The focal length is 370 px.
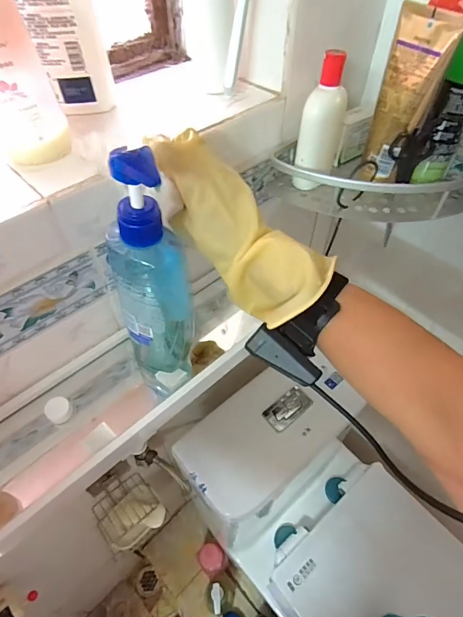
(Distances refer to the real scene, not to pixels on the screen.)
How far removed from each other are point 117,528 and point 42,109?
2.324ft

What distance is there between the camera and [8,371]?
15.02 inches

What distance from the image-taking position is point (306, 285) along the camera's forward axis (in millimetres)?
314

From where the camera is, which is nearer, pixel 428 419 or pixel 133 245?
pixel 428 419

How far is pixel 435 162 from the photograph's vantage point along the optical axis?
485 millimetres

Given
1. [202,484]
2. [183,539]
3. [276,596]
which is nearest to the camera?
[202,484]

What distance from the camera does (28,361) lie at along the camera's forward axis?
1.300ft

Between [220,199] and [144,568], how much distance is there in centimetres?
136.4

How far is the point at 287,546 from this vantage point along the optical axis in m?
0.82

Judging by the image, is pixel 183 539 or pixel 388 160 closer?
pixel 388 160

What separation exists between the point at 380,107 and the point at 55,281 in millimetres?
422

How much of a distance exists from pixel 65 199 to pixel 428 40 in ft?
1.30

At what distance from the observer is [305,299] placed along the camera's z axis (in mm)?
313

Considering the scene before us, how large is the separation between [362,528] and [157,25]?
103.4 centimetres

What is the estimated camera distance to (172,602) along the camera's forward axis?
1203 mm

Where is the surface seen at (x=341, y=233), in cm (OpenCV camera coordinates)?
(22.8, -15.5, 77.3)

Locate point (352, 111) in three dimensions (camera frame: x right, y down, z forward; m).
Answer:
(0.170, -0.277, 0.524)

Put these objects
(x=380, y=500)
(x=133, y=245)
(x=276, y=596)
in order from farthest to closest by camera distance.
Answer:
(x=380, y=500), (x=276, y=596), (x=133, y=245)

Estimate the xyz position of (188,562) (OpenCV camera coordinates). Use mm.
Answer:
(-133, 793, 1164)

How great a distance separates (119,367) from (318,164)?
396mm

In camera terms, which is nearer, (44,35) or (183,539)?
(44,35)

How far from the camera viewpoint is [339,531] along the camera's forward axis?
2.761ft

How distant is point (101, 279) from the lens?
0.40 metres
